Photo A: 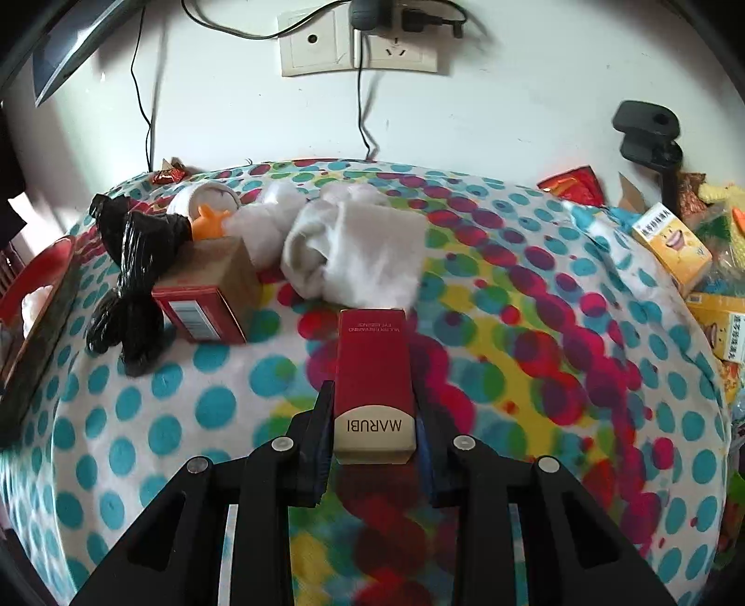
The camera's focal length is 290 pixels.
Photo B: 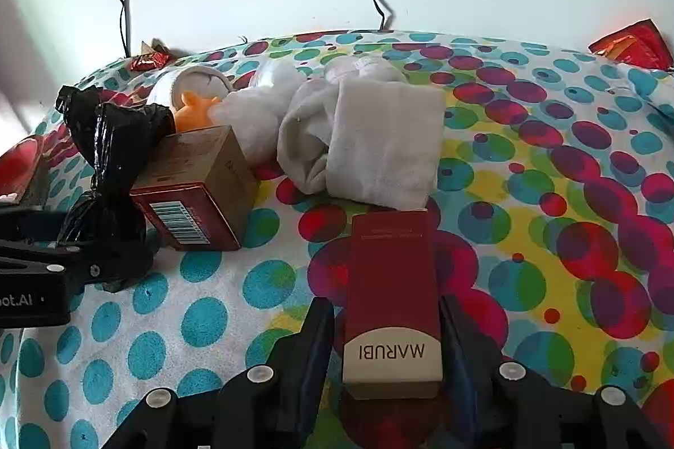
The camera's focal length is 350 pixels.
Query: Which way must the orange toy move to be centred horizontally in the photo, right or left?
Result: right
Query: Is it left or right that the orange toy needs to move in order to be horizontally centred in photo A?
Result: right
